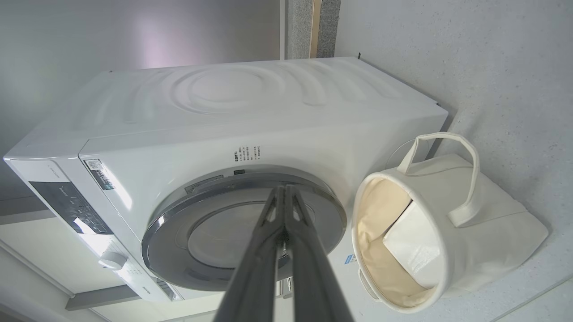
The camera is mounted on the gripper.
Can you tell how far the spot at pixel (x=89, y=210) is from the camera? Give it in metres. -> about 0.406 m
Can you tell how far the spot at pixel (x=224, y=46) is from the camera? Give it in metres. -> about 1.102 m
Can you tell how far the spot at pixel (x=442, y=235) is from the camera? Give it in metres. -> about 0.295 m
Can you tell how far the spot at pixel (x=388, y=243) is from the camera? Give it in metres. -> about 0.567 m
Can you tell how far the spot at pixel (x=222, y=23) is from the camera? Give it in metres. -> about 1.045 m
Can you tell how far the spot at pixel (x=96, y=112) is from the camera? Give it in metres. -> about 0.413 m
